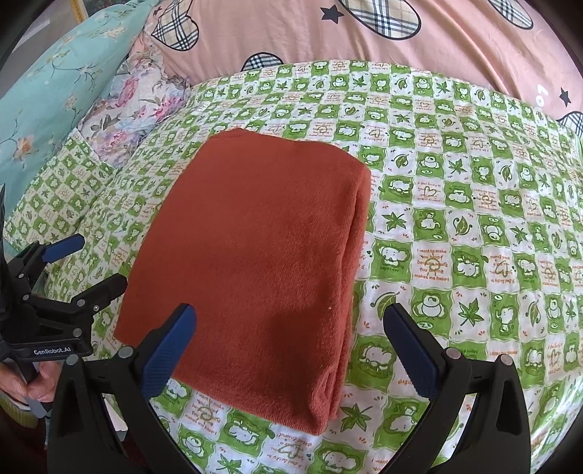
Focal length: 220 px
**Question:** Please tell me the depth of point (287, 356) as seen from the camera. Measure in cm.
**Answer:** 13.9cm from the camera.

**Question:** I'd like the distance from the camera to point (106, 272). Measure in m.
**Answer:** That's 0.264m.

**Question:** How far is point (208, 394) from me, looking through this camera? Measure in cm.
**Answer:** Roughly 13.6cm.

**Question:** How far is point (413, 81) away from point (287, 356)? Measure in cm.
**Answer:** It comes to 44.7cm.

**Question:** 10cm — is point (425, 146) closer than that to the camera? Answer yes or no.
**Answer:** No.

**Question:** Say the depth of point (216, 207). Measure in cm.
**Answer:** It's roughly 21.5cm from the lens.

